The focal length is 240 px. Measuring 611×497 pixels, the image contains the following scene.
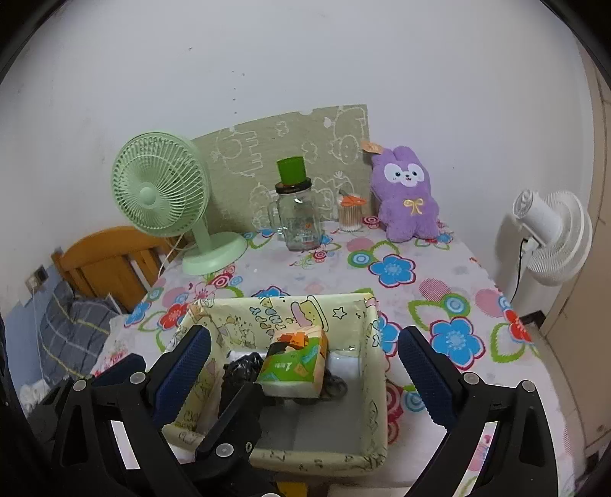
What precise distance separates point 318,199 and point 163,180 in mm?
366

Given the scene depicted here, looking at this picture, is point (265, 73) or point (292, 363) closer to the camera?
point (292, 363)

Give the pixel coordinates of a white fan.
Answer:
(550,237)

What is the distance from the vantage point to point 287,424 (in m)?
0.20

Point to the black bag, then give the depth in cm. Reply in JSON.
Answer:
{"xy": [241, 369], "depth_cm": 21.1}

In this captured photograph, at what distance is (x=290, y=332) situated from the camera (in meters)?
0.23

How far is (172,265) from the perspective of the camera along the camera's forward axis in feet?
1.79

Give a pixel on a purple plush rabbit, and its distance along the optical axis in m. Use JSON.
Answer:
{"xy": [407, 195], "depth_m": 0.423}

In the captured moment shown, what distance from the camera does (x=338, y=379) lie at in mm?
229

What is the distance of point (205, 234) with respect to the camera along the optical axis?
20.04 inches

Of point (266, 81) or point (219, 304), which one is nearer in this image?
point (219, 304)

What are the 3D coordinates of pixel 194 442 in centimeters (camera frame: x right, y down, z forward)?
(-7.4, 12.3, 11.2)

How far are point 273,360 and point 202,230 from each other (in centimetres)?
39.9

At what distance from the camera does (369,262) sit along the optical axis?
415 mm

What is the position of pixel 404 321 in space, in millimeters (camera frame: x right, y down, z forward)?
(136, 80, 288)

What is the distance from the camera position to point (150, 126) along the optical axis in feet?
1.50

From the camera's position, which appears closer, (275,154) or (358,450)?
(358,450)

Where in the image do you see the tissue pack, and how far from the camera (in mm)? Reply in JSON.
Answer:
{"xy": [294, 363], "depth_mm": 190}

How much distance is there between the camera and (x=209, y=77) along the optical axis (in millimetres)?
399

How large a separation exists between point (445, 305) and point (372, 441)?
251 millimetres

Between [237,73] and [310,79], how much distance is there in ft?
0.56
